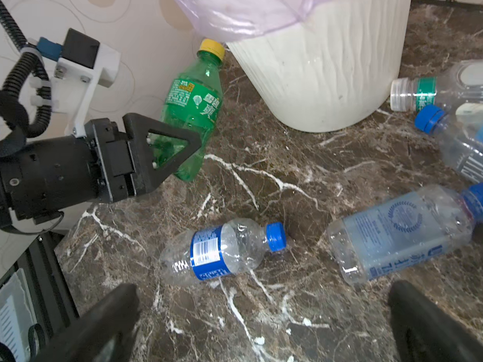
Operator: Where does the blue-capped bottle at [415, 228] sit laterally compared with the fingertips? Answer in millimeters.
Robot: Right by 143 mm.
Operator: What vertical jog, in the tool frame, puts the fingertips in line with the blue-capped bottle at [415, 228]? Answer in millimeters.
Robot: Down by 84 mm.
